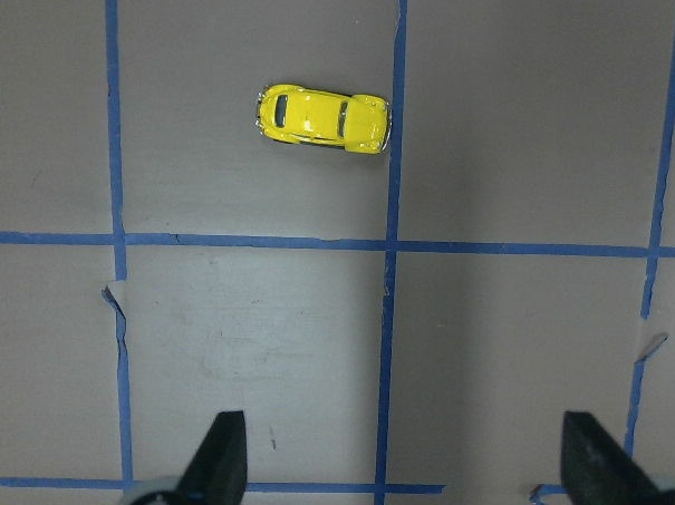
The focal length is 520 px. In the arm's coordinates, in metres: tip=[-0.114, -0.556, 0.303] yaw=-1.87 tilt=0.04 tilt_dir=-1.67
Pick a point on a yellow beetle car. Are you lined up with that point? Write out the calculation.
Yellow beetle car: pixel (293, 114)
Going straight down, the gripper lands at: (363, 266)
Gap right in the image ≈ -0.055 m
Gap up in the image ≈ 0.132 m
Image right, in the arm's axes = (cos(yaw), sin(yaw)) = (cos(-1.87), sin(-1.87)) = (-0.295, -0.956)
Image up, in the arm's axes = (-sin(yaw), cos(yaw)) = (0.956, -0.295)
Move = gap right · image right + gap up · image up = -0.055 · (-0.295, -0.956) + 0.132 · (0.956, -0.295) = (0.142, 0.014) m
New position = tip + move = (-0.114, -0.556) + (0.142, 0.014) = (0.028, -0.542) m
Distance to move = √(0.142² + 0.014²) = 0.143 m
Lined up (within 0.02 m)? 0.143 ≥ 0.02, so no
